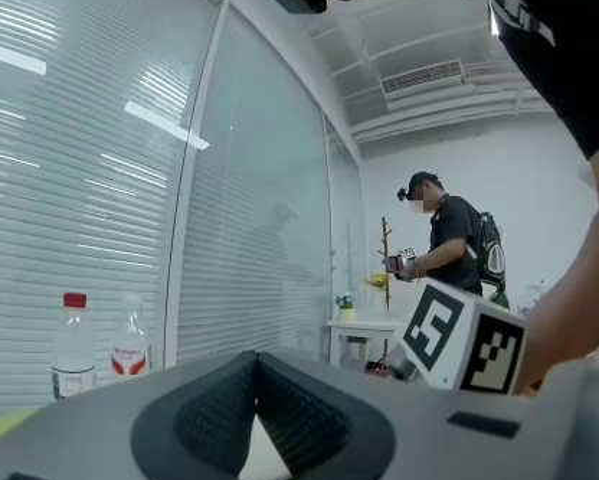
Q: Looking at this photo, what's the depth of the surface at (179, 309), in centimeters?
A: approximately 51.3 cm
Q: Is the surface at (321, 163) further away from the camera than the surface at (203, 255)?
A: yes
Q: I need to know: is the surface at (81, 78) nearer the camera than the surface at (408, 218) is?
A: yes
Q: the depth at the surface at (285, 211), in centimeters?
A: approximately 105.7 cm
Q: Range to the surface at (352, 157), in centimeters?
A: approximately 250.7 cm
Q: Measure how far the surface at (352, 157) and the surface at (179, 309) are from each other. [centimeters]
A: approximately 249.4 cm
